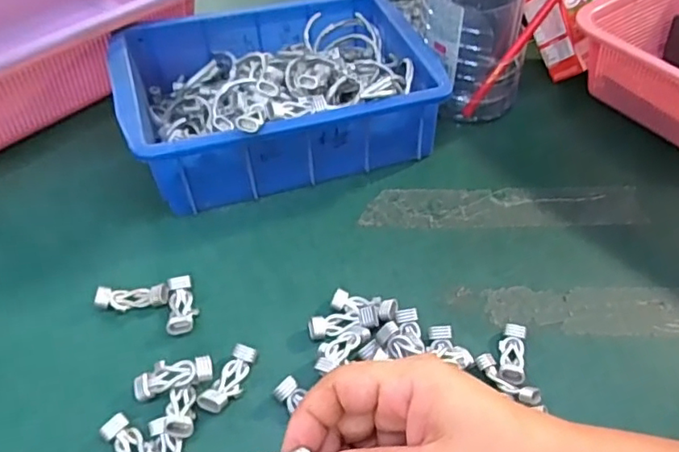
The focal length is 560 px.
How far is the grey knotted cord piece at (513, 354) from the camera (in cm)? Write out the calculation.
Edge pixels: (512, 323), (512, 384)
Physical size ~ 4.0 cm
Size in the image = 384 - 323 = 61 px
Depth = focal length * physical size / size in the image = 560 * 4.0 / 61 = 36.7 cm
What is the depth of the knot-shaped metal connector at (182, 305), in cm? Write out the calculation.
Edge pixels: (183, 275), (181, 335)
Physical size ~ 4.0 cm
Size in the image = sqrt((183 - 181)**2 + (335 - 275)**2) = 60 px
Depth = focal length * physical size / size in the image = 560 * 4.0 / 60 = 37.3 cm
